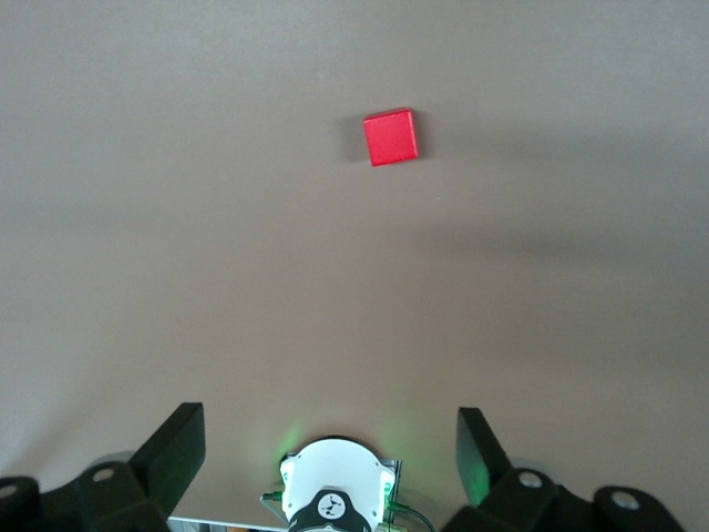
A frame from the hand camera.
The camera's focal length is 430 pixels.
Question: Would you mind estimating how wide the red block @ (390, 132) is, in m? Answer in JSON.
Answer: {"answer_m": 0.049}

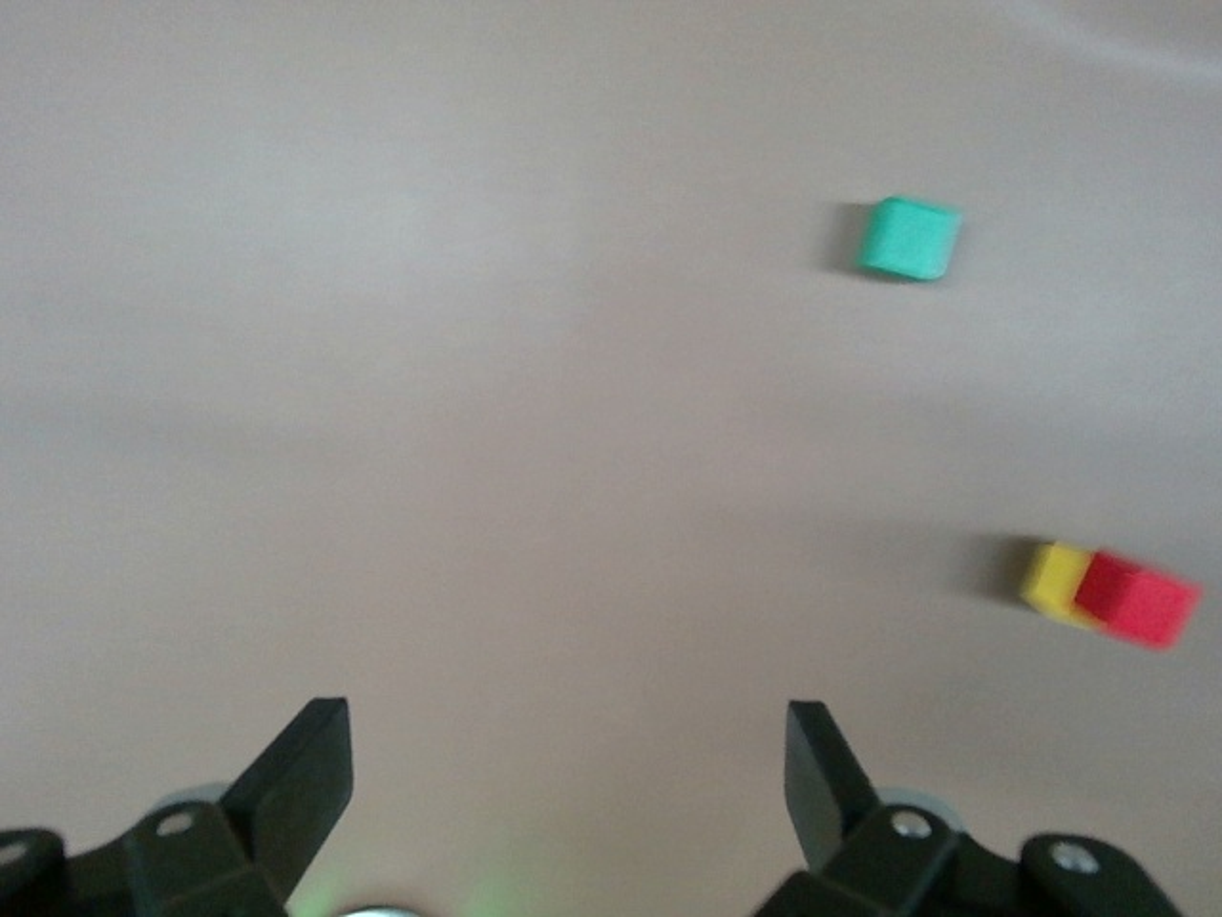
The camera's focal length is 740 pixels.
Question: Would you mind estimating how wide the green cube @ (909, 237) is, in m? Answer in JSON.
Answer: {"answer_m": 0.059}

